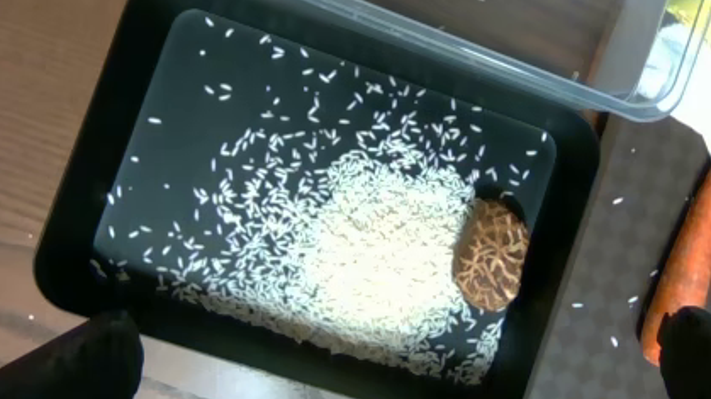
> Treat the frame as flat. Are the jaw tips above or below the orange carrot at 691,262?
Below.
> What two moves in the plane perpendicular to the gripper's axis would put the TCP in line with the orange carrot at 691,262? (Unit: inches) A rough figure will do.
7 inches right, 5 inches down.
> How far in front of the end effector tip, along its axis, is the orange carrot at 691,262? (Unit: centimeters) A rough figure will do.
Roughly 20 centimeters.
